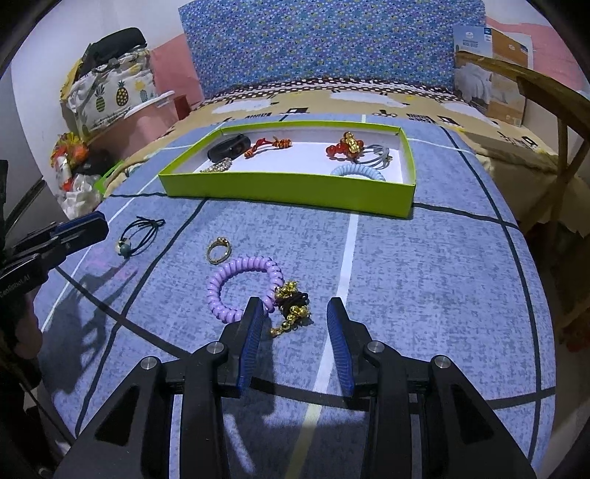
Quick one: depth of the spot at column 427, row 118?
about 55.7cm
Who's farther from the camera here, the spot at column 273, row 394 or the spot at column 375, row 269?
the spot at column 375, row 269
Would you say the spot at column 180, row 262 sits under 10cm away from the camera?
no
